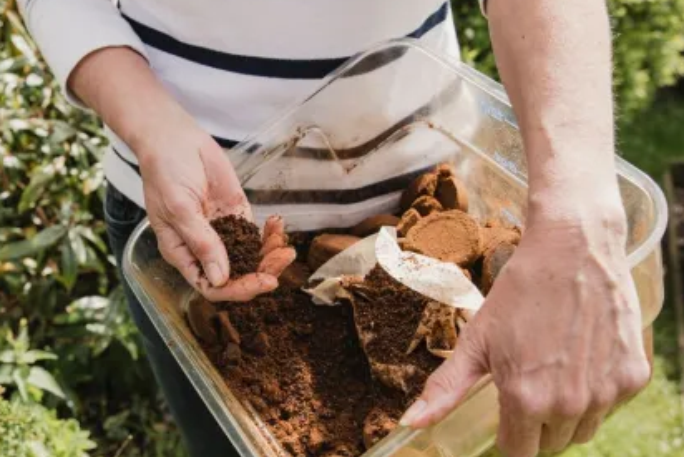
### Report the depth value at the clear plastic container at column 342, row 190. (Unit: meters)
about 1.143 m

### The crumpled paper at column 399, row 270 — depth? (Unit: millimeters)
about 977 mm

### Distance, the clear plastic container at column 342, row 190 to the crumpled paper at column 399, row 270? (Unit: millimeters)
about 176 mm

